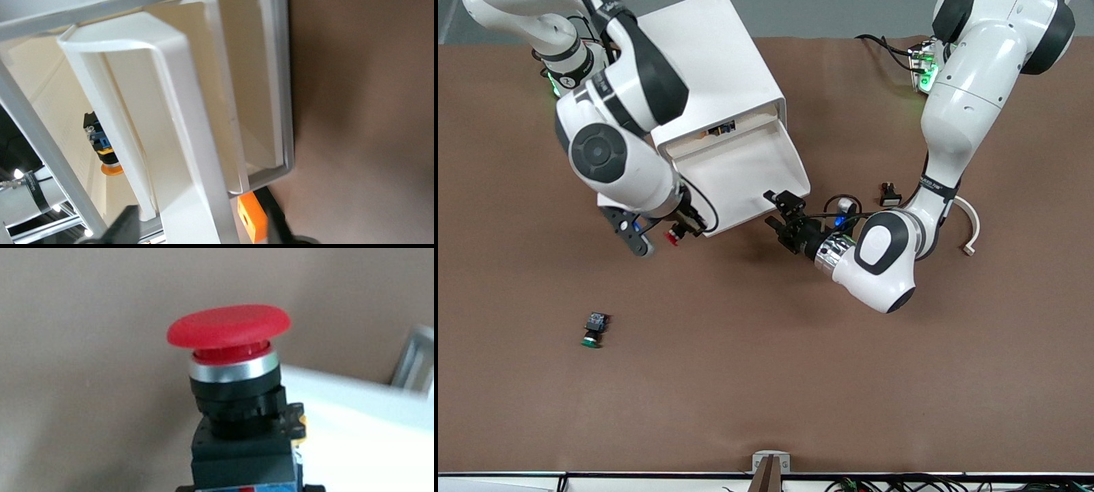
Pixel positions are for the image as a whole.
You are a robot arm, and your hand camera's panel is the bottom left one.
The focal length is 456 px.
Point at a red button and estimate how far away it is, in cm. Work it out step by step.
Location: (231, 328)
Edge pixels: (168, 340), (285, 330)
Apparent size = √((285 − 168)² + (340 − 330)²) = 117 px
True size ≈ 3.9 cm
Depth = focal length × true size ÷ apparent size = 456 × 3.9 ÷ 117 = 15.2 cm
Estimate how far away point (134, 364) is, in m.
0.405
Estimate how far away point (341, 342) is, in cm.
41.7
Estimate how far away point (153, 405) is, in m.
0.419
